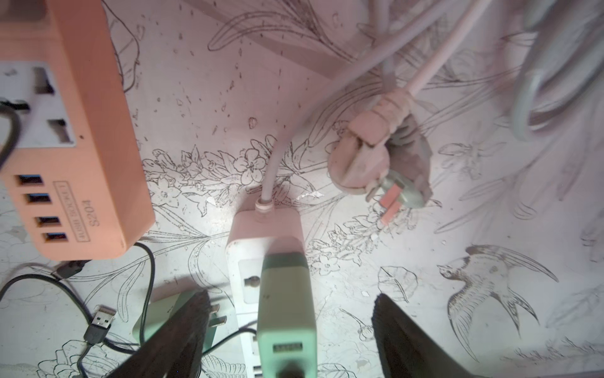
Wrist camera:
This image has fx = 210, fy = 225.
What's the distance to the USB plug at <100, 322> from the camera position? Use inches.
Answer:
6.8 inches
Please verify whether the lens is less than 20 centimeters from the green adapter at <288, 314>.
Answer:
yep
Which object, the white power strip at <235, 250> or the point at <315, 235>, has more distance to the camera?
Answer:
the point at <315, 235>
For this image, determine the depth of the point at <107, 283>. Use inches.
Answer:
6.5 inches
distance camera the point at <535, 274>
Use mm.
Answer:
192 millimeters
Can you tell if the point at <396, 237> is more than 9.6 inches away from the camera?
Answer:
nope
